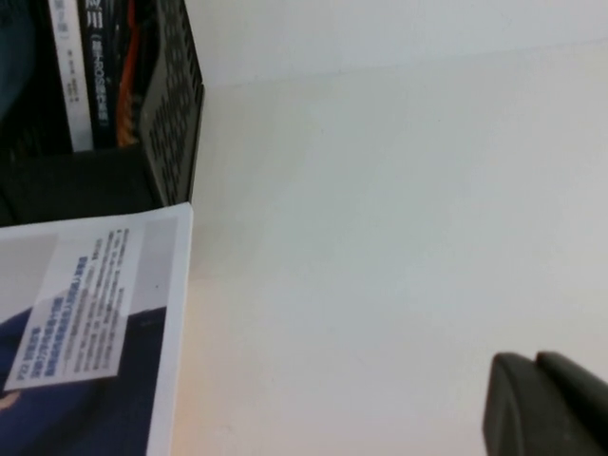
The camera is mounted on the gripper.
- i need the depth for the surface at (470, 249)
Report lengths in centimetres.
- It's 37 centimetres away.
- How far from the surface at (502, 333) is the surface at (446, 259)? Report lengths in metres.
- Close to 0.06 metres.
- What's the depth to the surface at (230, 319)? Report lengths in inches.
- Roughly 13 inches.
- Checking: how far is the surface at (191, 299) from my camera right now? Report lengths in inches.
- Around 14 inches.
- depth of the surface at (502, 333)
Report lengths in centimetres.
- 32 centimetres.
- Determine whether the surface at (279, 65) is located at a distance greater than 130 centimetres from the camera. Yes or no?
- No.
